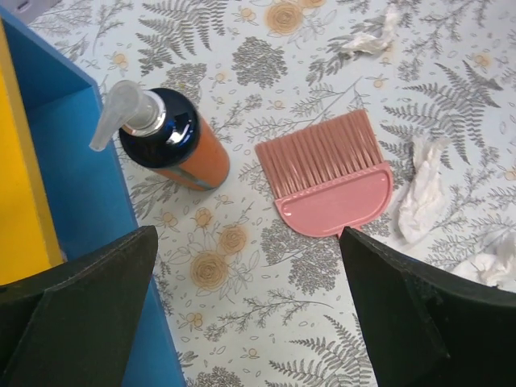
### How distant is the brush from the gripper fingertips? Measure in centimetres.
19.8 centimetres

